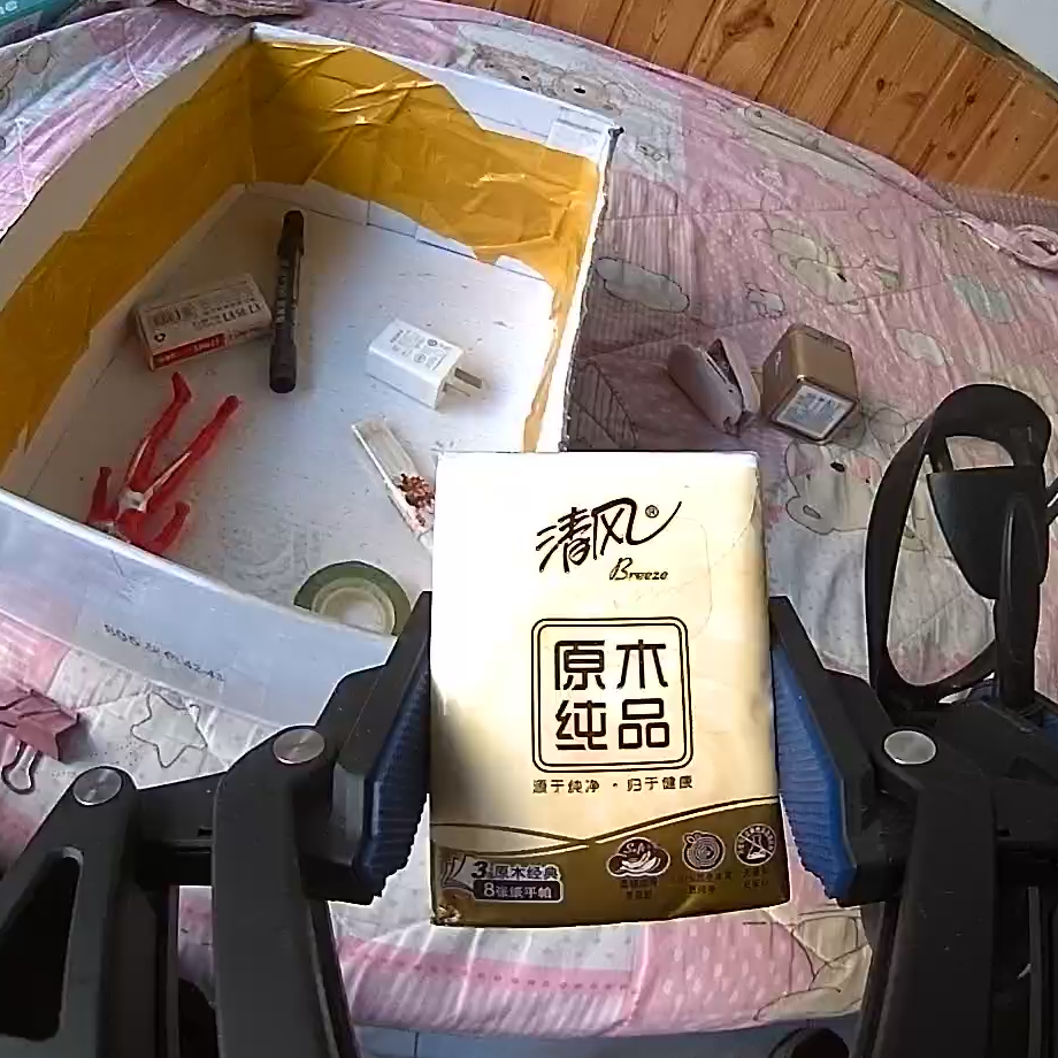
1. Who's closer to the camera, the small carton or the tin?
Comparing the small carton with the tin, the nearer to the camera is the small carton.
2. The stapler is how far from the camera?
The estimated depth of the stapler from the camera is 41.3 cm.
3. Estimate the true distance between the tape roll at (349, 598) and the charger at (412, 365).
The tape roll and the charger are 12.3 cm apart.
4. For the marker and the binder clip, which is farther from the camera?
Given the marker and the binder clip, the farther one from the lens is the marker.
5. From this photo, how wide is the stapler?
Measured across, the stapler comes to 5.7 cm.
